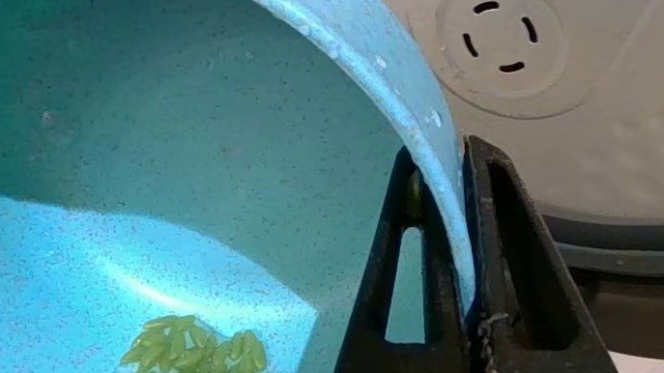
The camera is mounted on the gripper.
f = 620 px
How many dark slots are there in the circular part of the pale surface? Four slots
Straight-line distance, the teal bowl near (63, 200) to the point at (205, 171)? 0.040 m or so.
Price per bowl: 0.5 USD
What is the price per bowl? 0.5 USD
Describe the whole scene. A large speckled teal-blue bowl fills the left side of the view, with a small pile of green, grain-shaped pieces near the bottom edge and bright light falling across part of its inside. Two black gripper fingers with cut-out openings are on either side of its rim. On the right is a pale, rounded surface with a circular part that has dark slots in it.
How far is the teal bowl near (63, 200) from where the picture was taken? 0.180 m from the camera.
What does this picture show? A black gripper is holding the rim of a speckled teal-blue bowl with a small pile of green, grain-shaped pieces in it.
